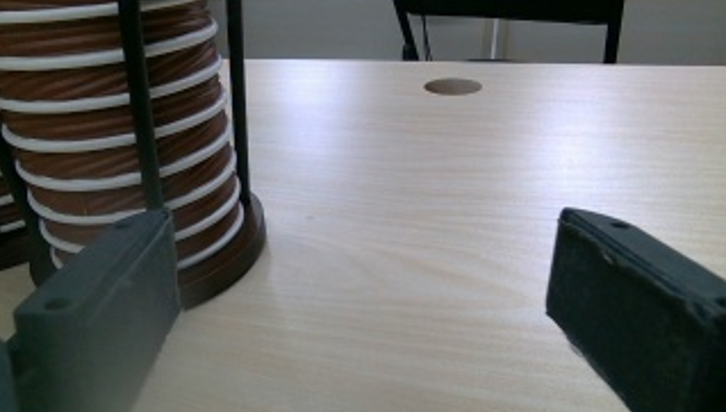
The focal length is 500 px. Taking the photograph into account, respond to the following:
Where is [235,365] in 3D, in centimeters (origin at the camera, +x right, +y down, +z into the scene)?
(-4.6, 5.7, 17.4)

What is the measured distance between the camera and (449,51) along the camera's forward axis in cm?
157.2

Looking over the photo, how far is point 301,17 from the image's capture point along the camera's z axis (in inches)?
65.35

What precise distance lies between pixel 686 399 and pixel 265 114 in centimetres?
36.7

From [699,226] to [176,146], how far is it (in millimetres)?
237

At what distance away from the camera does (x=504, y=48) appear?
154.2cm

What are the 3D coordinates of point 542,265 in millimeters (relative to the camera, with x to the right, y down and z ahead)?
(77, 26, 221)

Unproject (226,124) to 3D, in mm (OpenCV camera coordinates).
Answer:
(-59, -35, 208)

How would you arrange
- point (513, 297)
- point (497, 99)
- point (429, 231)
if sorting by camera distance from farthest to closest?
point (497, 99)
point (429, 231)
point (513, 297)

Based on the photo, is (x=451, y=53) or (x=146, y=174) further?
(x=451, y=53)

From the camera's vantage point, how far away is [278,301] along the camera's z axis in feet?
0.667

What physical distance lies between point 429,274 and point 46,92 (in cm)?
16.2

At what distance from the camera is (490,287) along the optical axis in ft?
0.686

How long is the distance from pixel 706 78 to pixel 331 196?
1.168ft

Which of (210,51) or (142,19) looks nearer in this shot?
(142,19)

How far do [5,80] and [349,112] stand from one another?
267 millimetres

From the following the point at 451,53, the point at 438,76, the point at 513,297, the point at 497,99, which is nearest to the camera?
the point at 513,297

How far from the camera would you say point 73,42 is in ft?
0.485

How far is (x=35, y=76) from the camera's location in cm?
15.2

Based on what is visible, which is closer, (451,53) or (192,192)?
(192,192)

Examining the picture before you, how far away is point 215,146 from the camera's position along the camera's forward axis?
19.4 centimetres

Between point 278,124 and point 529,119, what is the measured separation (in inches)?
7.35

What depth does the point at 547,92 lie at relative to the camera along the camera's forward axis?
0.420 metres
